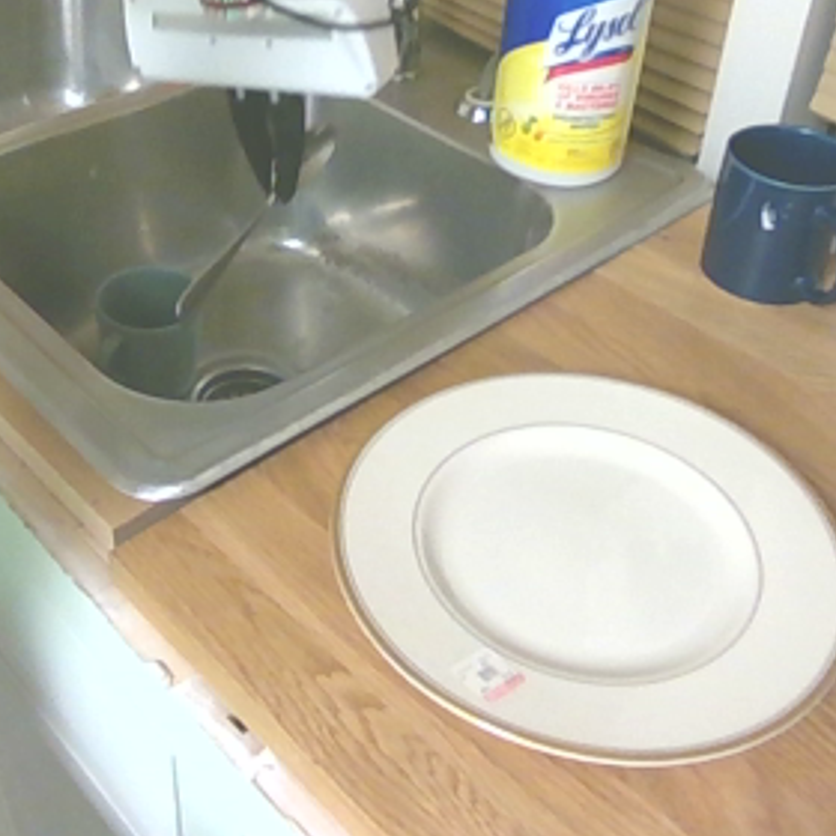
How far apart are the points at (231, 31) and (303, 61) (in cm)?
5.7
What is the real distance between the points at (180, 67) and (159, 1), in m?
0.048
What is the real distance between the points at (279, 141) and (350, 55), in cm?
10.4
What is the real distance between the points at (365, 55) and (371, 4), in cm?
3.2
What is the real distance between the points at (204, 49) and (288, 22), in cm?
7.3
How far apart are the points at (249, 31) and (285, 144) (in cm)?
8.7
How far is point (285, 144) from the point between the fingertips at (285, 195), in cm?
5.4
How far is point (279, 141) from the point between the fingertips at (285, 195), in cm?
5.4
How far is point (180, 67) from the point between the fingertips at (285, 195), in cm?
12.2
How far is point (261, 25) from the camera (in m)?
0.780
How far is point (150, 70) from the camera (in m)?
0.847
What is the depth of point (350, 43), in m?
0.745
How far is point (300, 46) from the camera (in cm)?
77.1
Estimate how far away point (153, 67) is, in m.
0.844
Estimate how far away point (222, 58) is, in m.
0.809
